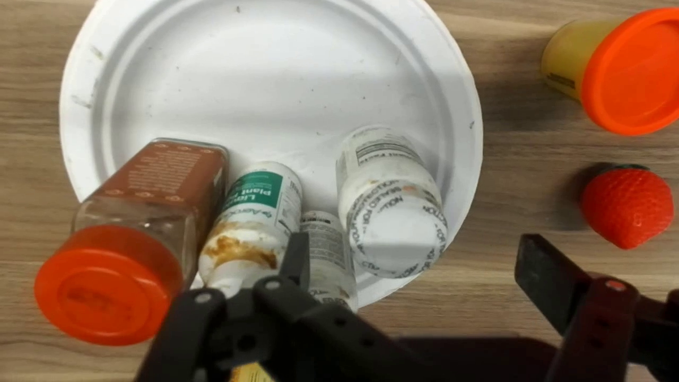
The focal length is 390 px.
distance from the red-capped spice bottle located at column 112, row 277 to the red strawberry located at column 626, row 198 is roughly 0.245m
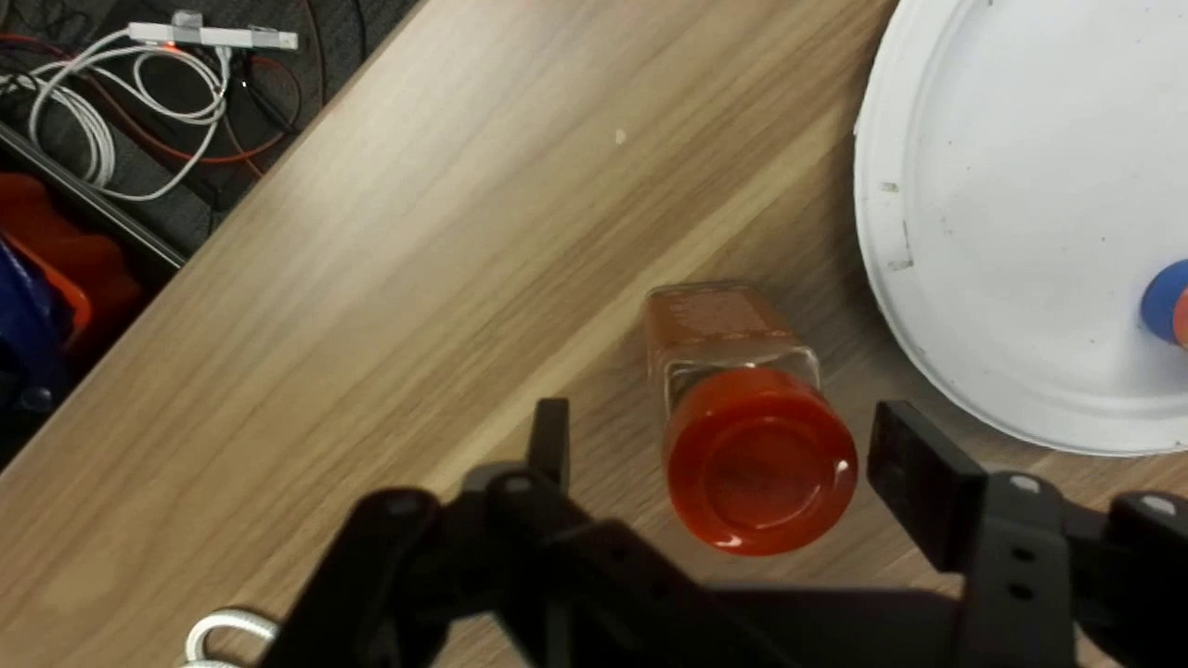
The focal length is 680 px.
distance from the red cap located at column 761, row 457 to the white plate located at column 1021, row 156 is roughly 0.162m
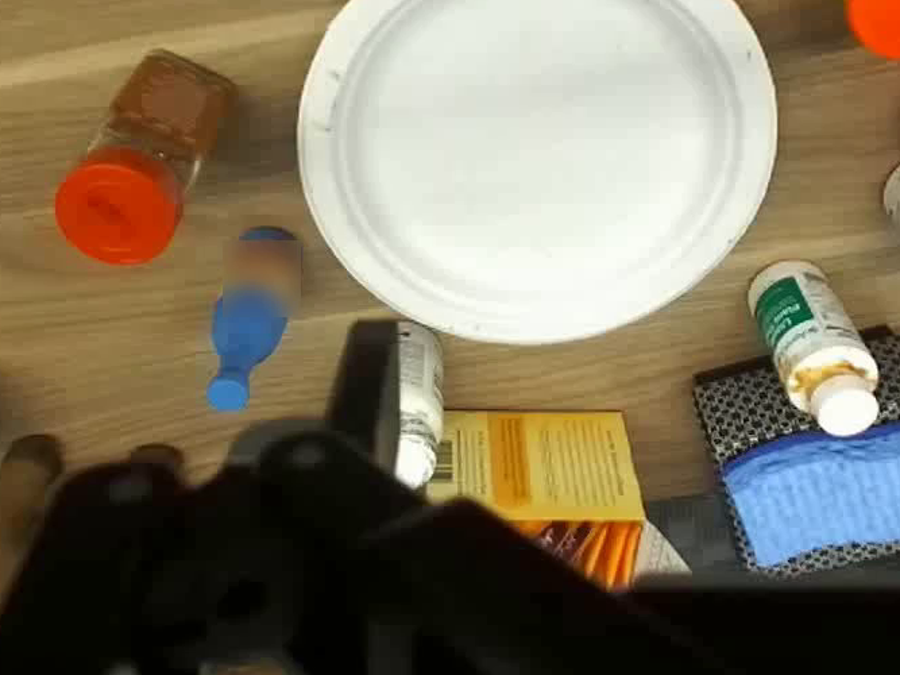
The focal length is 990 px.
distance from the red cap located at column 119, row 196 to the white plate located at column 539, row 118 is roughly 0.196m
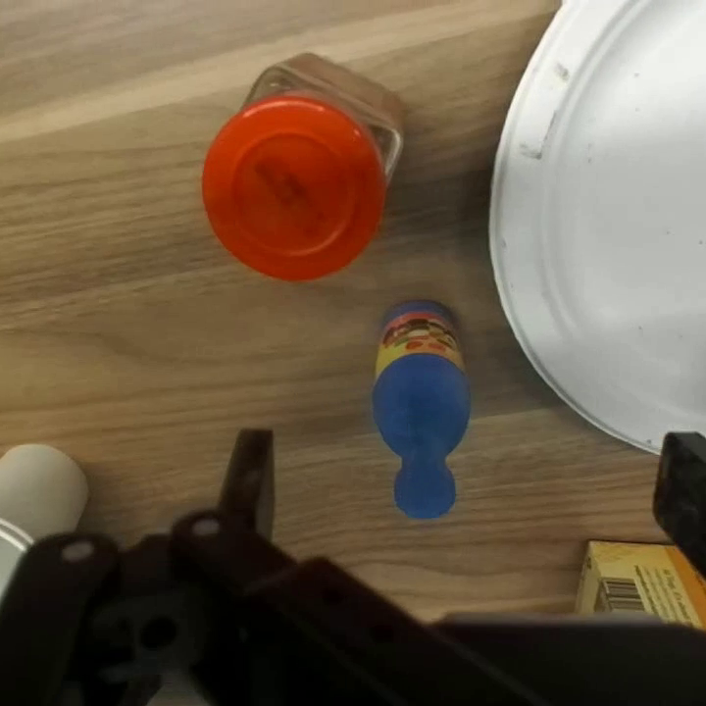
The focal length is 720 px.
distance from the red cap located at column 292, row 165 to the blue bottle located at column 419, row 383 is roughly 0.090m
